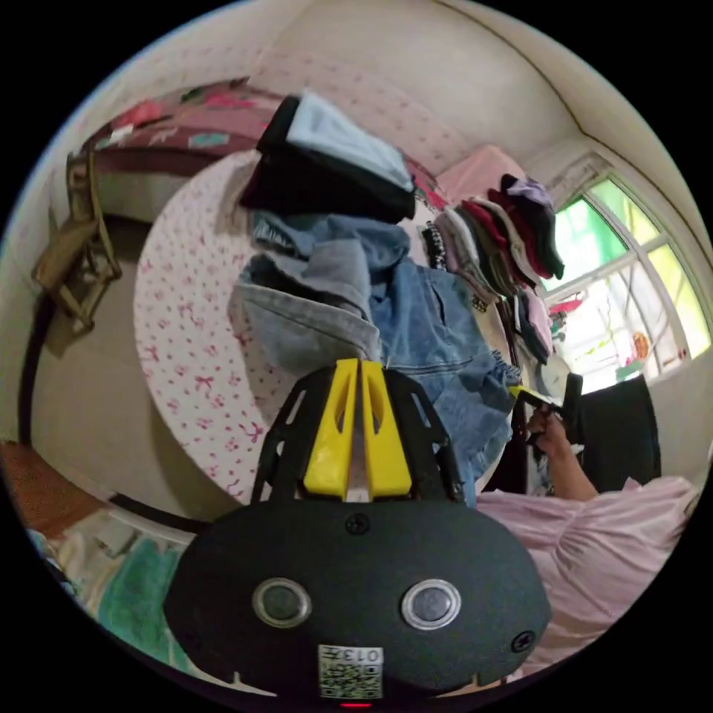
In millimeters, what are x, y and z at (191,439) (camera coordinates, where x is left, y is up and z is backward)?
(224, -103, -215)

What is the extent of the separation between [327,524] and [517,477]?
1054mm

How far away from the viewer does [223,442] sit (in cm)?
23.8

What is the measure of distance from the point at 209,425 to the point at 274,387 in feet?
0.361

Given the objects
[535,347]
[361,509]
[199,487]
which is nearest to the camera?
[361,509]

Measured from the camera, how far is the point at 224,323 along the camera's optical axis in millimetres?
276

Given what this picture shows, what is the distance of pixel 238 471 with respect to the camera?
236mm

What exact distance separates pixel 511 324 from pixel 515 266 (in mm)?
462

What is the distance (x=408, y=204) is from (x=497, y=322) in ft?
2.608

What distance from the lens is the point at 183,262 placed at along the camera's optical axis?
25.2 centimetres

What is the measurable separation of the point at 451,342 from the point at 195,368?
578mm

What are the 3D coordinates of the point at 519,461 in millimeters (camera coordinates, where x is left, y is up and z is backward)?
(-711, -439, -702)

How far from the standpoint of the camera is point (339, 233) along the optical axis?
0.366 meters

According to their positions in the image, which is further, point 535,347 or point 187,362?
point 535,347

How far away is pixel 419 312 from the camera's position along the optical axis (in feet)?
1.561

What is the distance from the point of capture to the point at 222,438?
23.8 centimetres

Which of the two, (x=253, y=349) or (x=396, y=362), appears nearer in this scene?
(x=253, y=349)

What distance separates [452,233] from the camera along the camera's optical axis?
2.047 feet

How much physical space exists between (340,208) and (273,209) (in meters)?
0.142

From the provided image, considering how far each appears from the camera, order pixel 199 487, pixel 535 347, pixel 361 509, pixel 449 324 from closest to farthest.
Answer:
pixel 361 509 → pixel 199 487 → pixel 449 324 → pixel 535 347

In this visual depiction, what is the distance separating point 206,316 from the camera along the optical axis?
26.3cm

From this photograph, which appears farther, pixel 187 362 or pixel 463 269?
pixel 463 269

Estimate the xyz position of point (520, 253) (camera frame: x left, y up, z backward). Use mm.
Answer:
(-513, 344, -494)
